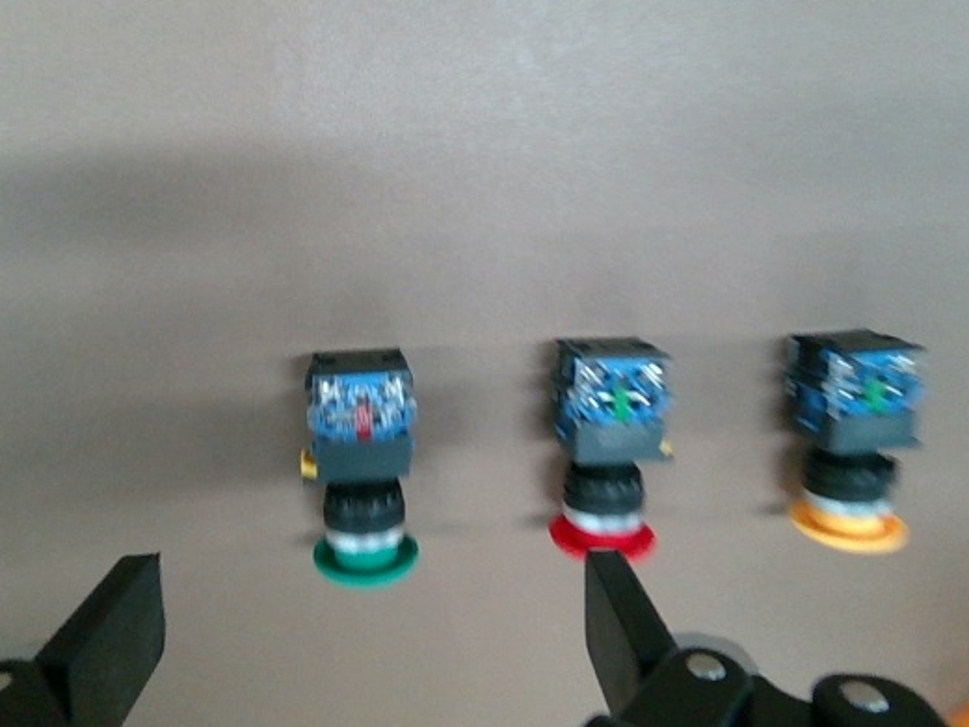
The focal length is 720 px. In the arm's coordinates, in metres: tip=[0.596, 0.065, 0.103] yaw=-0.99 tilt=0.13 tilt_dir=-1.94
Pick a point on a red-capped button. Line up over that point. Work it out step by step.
Red-capped button: at (614, 449)
Spot straight below the gripper: (368, 431)
Gap right in the picture ≈ 0.086 m
Gap up in the picture ≈ -0.012 m
Picture right, in the arm's axes = (cos(yaw), sin(yaw)) = (cos(-0.99), sin(-0.99)) = (0.549, -0.836)
Picture up, in the arm's axes = (-sin(yaw), cos(yaw)) = (0.836, 0.549)
Move = gap right × picture right + gap up × picture up = 0.086 × (0.549, -0.836) + (-0.012) × (0.836, 0.549) = (0.037, -0.078) m
Goal = tip + move = (0.596, 0.065) + (0.037, -0.078) = (0.633, -0.013) m
Length of the move = √(0.037² + (-0.078)²) = 0.086 m
Lined up before moving (within 0.02 m)? 0.086 ≥ 0.02, so no
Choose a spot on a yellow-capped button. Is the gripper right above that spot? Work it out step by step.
Yellow-capped button: at (852, 441)
Spot straight below the gripper: (368, 431)
Gap right in the picture ≈ 0.175 m
Gap up in the picture ≈ -0.014 m
Picture right, in the arm's axes = (cos(yaw), sin(yaw)) = (cos(-0.99), sin(-0.99)) = (0.549, -0.836)
Picture up, in the arm's axes = (-sin(yaw), cos(yaw)) = (0.836, 0.549)
Move = gap right × picture right + gap up × picture up = 0.175 × (0.549, -0.836) + (-0.014) × (0.836, 0.549) = (0.084, -0.154) m
Goal = tip + move = (0.596, 0.065) + (0.084, -0.154) = (0.680, -0.089) m
Length of the move = √(0.084² + (-0.154)²) = 0.175 m
Lined up (within 0.02 m)? 0.175 ≥ 0.02, so no
